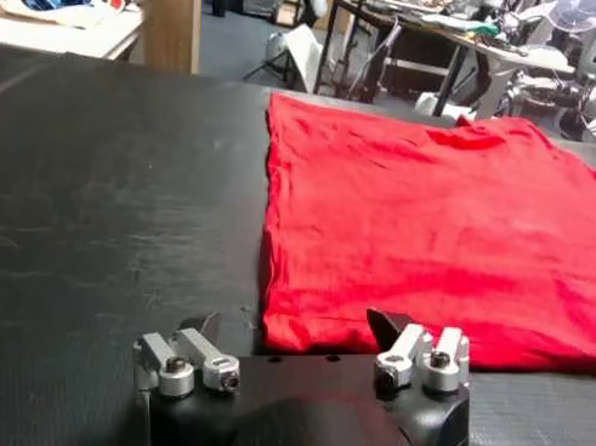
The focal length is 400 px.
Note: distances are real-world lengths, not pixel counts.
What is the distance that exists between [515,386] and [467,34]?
1.833 m

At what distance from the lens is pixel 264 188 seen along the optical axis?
1.213ft

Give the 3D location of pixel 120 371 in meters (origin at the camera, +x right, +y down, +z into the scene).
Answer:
(-0.088, 0.073, 0.192)

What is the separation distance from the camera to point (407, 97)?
12.553ft

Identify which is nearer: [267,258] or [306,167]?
[267,258]

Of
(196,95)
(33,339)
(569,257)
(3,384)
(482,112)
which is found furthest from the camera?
(482,112)

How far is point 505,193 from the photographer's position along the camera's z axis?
17.73 inches

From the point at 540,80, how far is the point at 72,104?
7.032 ft

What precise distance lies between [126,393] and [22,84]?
425 millimetres

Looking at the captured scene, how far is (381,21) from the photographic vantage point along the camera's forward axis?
2.119 metres

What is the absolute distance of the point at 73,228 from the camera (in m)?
0.268

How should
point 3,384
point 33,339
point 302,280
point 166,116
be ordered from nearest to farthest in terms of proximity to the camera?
point 3,384 → point 33,339 → point 302,280 → point 166,116

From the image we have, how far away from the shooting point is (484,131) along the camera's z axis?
23.86 inches

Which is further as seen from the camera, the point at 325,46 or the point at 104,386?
the point at 325,46

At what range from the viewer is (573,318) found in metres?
0.294

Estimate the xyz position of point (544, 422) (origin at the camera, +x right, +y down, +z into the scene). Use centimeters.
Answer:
(13.6, 11.0, 22.5)

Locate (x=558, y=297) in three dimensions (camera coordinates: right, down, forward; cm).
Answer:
(19.8, 5.7, 31.0)

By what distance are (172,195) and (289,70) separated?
3310mm

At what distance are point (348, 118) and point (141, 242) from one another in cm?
36.1

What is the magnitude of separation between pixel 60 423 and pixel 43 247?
0.404 ft

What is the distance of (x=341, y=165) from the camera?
0.434 metres

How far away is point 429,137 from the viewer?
1.832 feet

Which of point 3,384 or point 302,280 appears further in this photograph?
point 302,280
